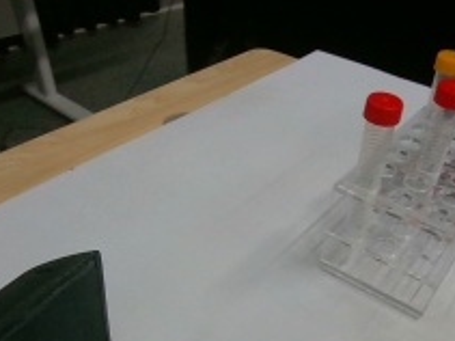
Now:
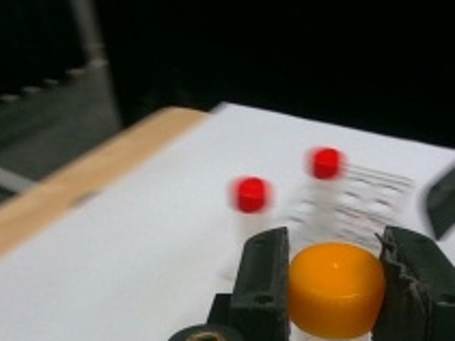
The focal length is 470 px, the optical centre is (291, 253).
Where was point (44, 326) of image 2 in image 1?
[141, 220]
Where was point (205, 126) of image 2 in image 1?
[296, 68]
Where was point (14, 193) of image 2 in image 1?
[75, 122]
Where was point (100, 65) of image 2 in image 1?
[172, 9]
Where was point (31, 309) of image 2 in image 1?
[129, 203]
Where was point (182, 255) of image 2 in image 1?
[271, 179]
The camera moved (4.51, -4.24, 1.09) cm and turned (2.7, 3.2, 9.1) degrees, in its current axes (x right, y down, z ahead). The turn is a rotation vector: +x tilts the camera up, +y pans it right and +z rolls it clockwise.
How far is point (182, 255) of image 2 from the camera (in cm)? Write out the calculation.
In image 1: (271, 179)
Lens distortion: small
Corrected for the turn = (271, 179) rotated by (-2.7, -3.2, -9.1) degrees = (235, 207)
Disparity in x = 235 - 182 = 53 px
Pixels from centre = 235 - 291 = -56 px
Depth = (focal length × move right - pixels from centre × move ahead) / disparity = (470 × 4.51 - (-56) × 1.09) / 53 = (2119.7 - (-61.04)) / 53 = 2180.74 / 53 = 41.1 cm
